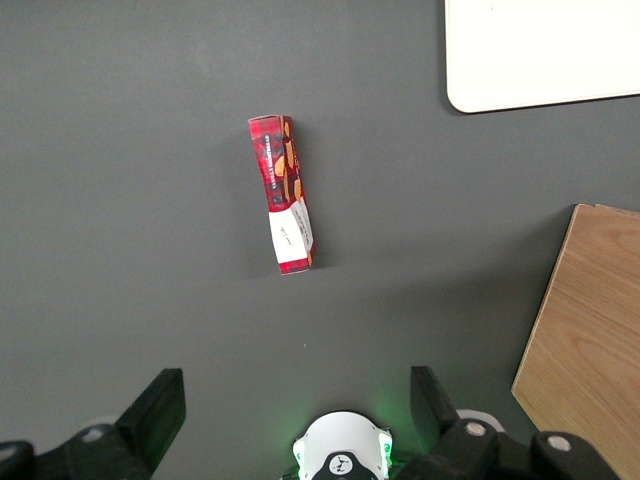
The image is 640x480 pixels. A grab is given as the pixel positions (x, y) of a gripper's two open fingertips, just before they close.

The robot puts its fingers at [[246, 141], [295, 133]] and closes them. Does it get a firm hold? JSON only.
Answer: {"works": false, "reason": "off_balance"}

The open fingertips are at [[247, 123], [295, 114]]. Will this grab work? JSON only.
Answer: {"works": false, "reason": "off_balance"}

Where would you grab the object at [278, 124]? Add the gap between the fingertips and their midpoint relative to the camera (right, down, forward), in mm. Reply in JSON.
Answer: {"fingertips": [[257, 200], [305, 193]], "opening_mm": 69, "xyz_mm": [-59, -68, 548]}

